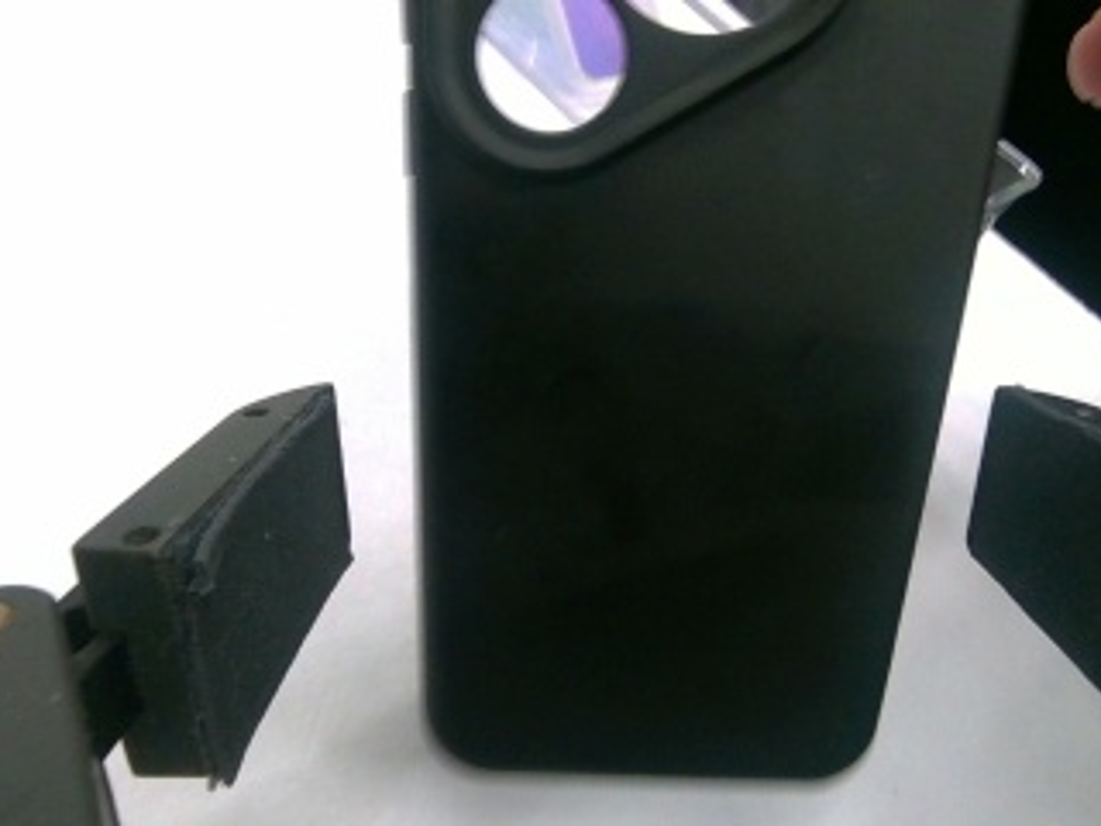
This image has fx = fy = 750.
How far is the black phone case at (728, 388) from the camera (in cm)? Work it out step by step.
Actual size ≈ 7.0 cm
Edge pixels: (418, 388), (944, 388)
Size in the image = 944 - 418 = 526 px
Depth = focal length × actual size / size in the image = 750 × 7.0 / 526 = 10.0 cm
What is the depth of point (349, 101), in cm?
27.7
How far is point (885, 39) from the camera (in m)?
0.094
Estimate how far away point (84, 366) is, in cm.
17.4
